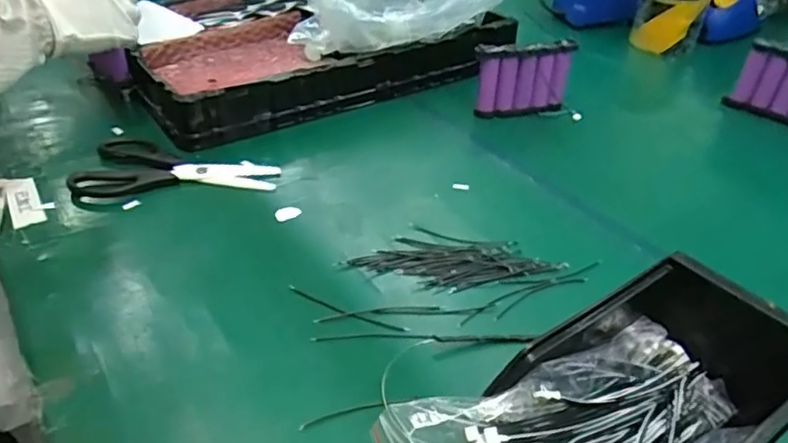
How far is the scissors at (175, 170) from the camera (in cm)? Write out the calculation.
Opposite edges: (66, 186), (280, 168)
True span parallel to the image plane ≈ 21.2 cm
Span in pixels = √((280 − 66)² + (186 − 168)²) = 215 px
Focal length ≈ 580 px
Distance = focal length × true span ÷ span in pixels = 580 × 21.2 ÷ 215 = 57.2 cm
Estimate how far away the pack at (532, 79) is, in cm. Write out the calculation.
Opposite edges: (475, 49), (577, 48)
True span parallel to the image plane ≈ 11.7 cm
Span in pixels = √((577 − 475)² + (49 − 48)²) = 102 px
Distance = focal length × true span ÷ span in pixels = 580 × 11.7 ÷ 102 = 66.5 cm
